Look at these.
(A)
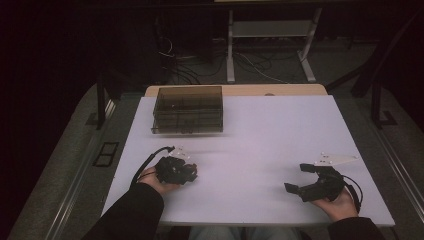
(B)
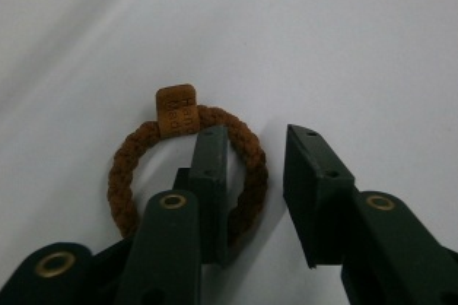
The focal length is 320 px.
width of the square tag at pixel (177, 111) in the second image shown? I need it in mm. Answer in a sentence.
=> The real width of the square tag at pixel (177, 111) in the second image shown is roughly 15 millimetres.
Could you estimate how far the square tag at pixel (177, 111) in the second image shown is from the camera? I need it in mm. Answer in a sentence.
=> Looking through the camera, the square tag at pixel (177, 111) in the second image shown is about 114 millimetres away.
